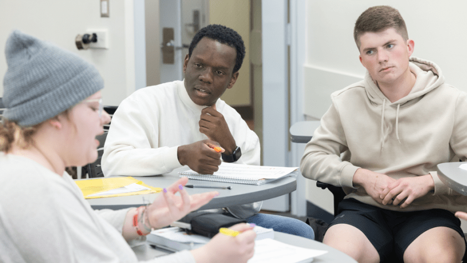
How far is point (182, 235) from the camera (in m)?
2.299
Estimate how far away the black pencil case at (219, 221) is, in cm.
229.9
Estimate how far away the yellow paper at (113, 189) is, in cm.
263.3
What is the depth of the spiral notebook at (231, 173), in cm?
272.6
